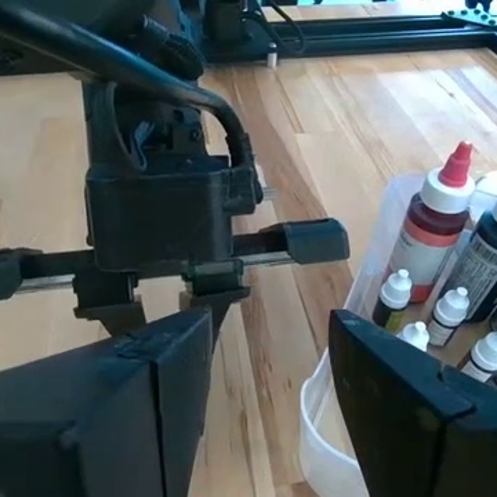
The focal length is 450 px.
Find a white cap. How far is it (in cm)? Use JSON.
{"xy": [395, 290], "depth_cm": 27.5}
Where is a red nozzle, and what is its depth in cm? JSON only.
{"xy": [453, 173], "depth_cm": 24.4}
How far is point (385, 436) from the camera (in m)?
0.075
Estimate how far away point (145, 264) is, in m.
0.147
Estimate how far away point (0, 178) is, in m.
0.409
